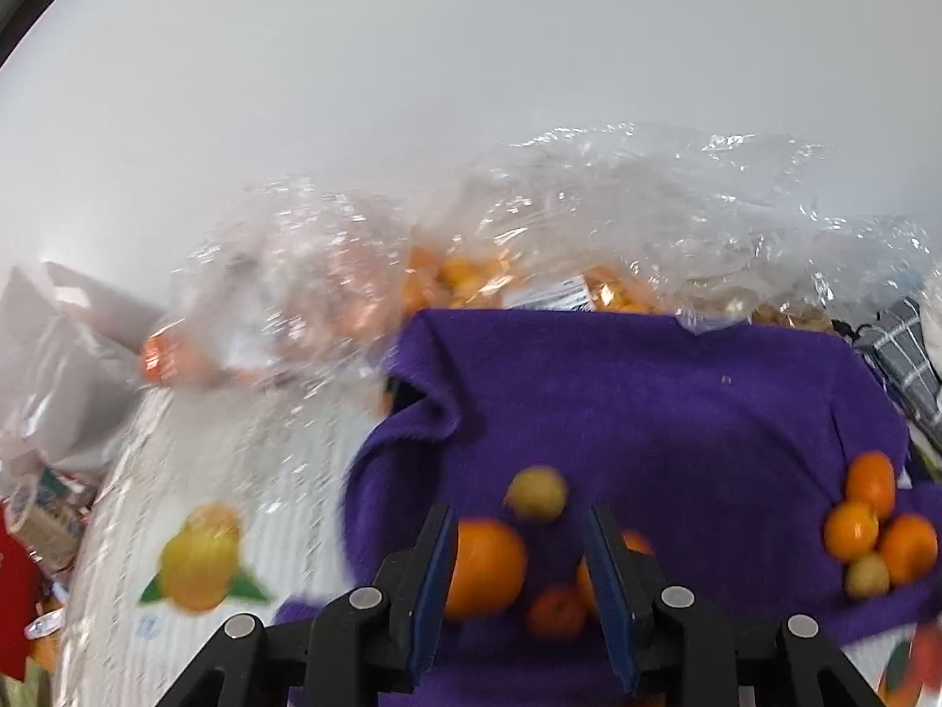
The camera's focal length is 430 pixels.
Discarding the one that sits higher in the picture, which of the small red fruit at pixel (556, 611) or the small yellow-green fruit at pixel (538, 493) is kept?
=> The small red fruit
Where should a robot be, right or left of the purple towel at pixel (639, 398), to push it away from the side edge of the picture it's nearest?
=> Right
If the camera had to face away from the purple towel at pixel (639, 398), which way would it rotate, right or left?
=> Left
